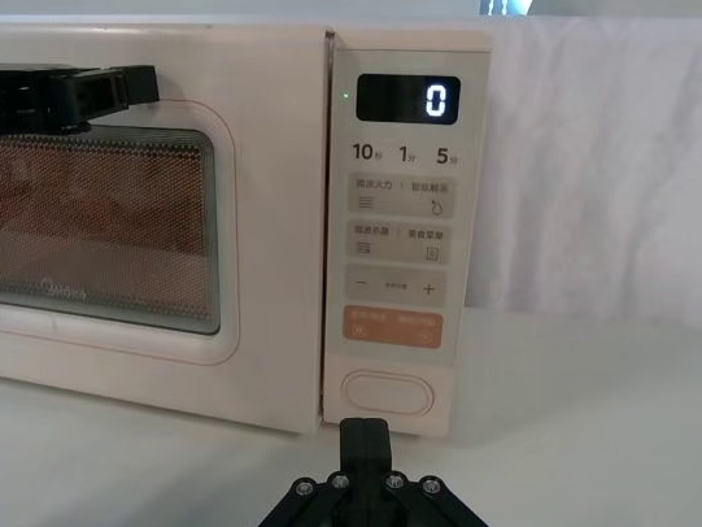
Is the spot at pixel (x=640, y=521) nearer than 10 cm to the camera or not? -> No.
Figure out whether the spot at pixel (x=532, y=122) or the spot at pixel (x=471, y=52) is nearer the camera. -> spot at pixel (x=471, y=52)
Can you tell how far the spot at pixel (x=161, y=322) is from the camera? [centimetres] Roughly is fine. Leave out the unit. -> 34
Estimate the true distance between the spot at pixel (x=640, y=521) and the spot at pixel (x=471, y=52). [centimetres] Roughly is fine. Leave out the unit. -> 27
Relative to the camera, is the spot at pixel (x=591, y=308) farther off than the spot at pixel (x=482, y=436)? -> Yes.
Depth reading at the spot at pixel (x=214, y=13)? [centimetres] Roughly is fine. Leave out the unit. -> 76
